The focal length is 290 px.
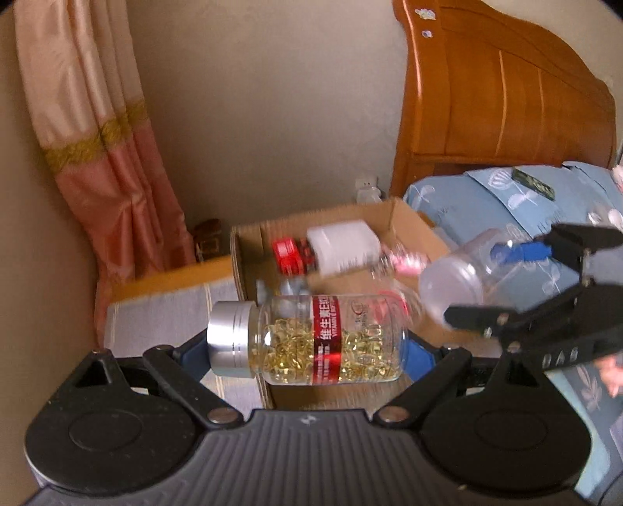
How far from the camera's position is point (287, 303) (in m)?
0.129

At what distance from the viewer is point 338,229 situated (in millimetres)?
389

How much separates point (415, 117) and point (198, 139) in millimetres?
619

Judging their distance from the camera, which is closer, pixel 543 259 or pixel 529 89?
pixel 543 259

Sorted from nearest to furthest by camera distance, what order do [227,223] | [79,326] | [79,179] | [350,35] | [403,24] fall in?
[79,179] → [79,326] → [403,24] → [350,35] → [227,223]

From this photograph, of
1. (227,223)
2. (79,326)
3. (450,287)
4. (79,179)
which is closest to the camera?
(450,287)

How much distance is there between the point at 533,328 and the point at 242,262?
34.7cm

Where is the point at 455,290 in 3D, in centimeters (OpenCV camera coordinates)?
(10.0, 2.0, 18.0)

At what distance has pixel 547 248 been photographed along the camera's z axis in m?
0.179

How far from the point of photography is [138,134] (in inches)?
19.92

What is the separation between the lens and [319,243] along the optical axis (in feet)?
1.218

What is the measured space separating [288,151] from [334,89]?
24.5 centimetres

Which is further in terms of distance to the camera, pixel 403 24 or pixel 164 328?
pixel 403 24

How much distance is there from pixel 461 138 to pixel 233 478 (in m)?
0.940

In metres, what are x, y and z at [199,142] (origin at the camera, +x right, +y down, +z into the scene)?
(-0.320, -0.350, 0.762)

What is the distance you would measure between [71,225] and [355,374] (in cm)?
67.5

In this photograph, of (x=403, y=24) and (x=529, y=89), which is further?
(x=529, y=89)

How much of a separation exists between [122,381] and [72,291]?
0.610m

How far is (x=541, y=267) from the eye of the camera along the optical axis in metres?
0.549

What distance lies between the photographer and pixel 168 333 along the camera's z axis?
32.6 cm

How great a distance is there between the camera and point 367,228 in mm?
393

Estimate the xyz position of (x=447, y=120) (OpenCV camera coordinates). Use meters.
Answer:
(0.400, -0.405, 0.695)

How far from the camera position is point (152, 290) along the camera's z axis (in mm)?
376
